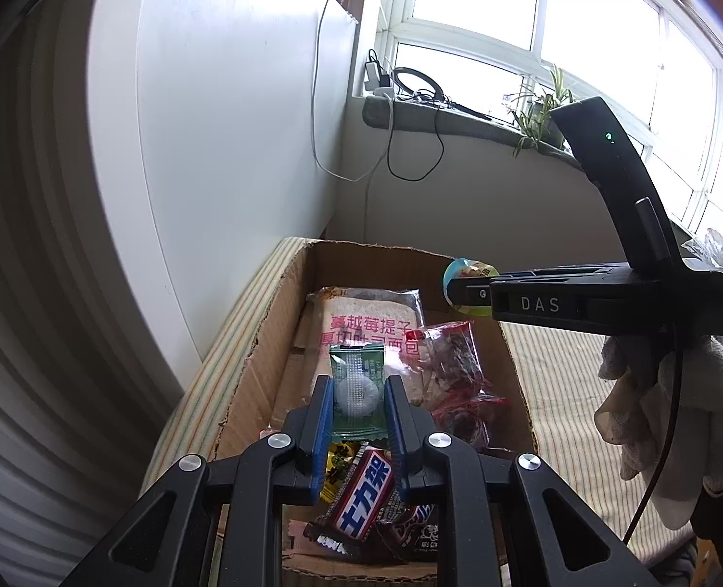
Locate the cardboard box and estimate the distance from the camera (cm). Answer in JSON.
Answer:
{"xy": [264, 368], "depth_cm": 18.8}

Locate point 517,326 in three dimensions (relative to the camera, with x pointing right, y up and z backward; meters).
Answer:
(0.184, -0.037, -0.314)

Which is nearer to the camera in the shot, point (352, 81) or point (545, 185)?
point (352, 81)

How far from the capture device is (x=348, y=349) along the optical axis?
0.433 feet

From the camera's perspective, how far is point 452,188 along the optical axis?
690 mm

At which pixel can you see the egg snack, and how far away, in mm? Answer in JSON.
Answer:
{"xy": [462, 268], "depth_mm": 202}

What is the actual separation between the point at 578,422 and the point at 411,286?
9.01 inches

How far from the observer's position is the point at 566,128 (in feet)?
0.298

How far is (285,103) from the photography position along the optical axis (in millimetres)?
304

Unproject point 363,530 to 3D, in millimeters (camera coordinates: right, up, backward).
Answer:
(1, -129, -123)

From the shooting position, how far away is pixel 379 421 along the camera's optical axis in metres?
0.114

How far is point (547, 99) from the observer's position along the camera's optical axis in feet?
1.691

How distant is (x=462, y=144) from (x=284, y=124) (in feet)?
1.581

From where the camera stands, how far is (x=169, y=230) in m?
0.169

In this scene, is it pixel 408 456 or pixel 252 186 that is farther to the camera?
pixel 252 186

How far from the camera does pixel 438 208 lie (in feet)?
2.386

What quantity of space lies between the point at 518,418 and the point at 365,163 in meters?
0.673

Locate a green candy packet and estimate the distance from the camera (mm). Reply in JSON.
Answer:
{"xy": [357, 394], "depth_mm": 119}

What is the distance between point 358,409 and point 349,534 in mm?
83

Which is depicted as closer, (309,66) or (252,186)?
(252,186)
